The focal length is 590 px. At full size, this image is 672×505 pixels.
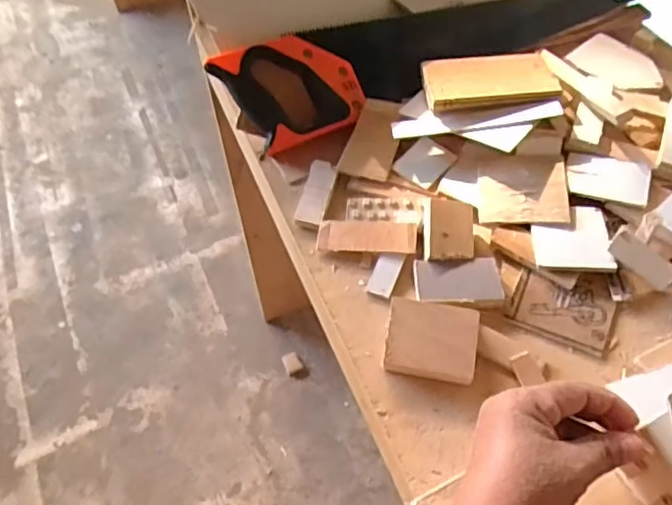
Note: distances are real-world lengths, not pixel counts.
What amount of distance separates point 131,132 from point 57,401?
877mm

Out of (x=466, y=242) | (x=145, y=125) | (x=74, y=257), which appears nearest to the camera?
(x=466, y=242)

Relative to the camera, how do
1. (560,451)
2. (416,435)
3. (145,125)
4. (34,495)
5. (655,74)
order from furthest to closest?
(145,125)
(34,495)
(655,74)
(416,435)
(560,451)

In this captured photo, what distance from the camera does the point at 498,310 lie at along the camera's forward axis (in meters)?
0.520

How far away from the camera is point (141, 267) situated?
1.589 meters

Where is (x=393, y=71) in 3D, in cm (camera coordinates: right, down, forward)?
(6.7, -20.9, 68.4)

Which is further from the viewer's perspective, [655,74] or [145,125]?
[145,125]

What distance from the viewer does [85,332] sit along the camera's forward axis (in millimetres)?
1481

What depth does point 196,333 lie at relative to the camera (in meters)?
1.474

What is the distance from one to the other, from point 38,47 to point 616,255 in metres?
2.168

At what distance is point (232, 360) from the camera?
142.6cm

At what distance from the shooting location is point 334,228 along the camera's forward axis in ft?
1.854

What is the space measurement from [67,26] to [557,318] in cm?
223.4

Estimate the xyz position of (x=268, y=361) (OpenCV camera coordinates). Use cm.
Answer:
(-16.1, 26.1, 142.1)

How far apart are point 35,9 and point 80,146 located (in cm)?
78.3

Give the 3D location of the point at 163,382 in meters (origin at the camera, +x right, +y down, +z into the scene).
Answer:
(-0.407, 0.308, 1.402)

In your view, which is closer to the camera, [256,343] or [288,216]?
[288,216]

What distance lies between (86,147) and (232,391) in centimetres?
95.7

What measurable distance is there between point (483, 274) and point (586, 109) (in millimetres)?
232

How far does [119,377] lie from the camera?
1.415 m

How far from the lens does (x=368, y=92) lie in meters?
0.689

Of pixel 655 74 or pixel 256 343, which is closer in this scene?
pixel 655 74

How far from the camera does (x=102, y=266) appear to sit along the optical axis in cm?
159.1
